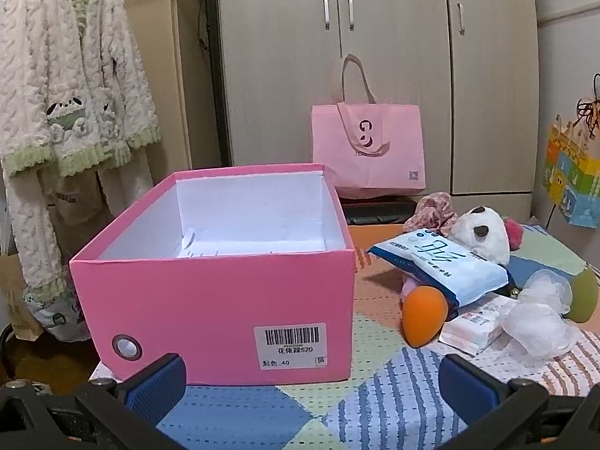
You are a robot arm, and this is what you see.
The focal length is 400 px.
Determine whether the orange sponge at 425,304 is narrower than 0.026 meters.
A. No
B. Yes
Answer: A.
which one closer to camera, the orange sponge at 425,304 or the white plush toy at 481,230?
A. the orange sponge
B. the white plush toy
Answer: A.
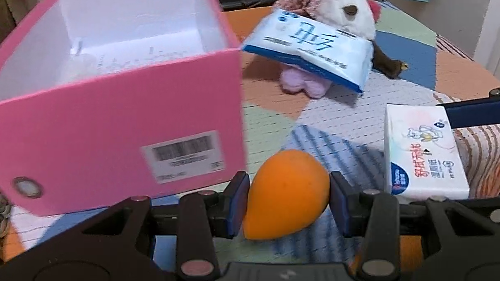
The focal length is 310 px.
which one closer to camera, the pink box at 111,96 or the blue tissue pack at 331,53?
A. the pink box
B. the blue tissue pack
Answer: A.
